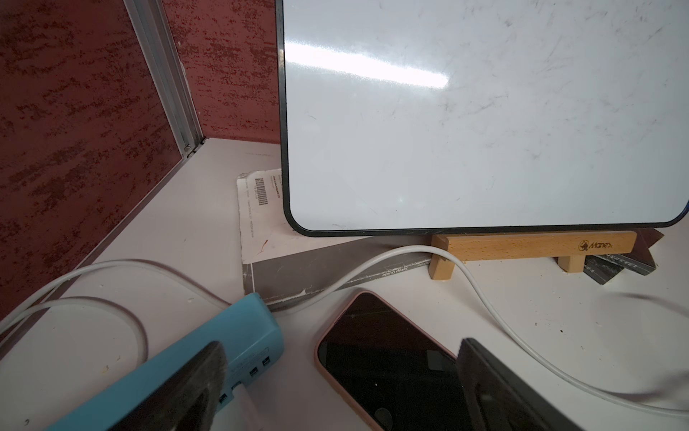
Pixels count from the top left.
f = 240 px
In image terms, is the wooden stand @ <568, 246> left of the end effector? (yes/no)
No.
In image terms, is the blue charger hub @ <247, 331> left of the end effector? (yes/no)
Yes.
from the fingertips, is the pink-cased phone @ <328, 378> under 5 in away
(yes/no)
Yes.
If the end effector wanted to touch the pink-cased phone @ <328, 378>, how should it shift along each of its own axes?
In gripper coordinates, the offset from the fingertips to the pink-cased phone @ <328, 378> is 1 cm left, 9 cm down and 4 cm forward.
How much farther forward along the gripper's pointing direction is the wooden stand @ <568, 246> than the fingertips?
Around 12 cm forward.
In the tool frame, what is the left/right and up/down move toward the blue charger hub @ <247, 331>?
Move the gripper 6 cm left and 4 cm down.
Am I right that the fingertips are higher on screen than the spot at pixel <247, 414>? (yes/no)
Yes.
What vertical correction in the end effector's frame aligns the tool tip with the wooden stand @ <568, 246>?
The TCP, moving up or down in gripper coordinates to center on the wooden stand @ <568, 246>, needs to go 4 cm down.
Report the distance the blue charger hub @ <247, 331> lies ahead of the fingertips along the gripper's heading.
Around 4 cm forward.
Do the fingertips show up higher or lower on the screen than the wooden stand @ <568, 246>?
The fingertips are lower in the photo.
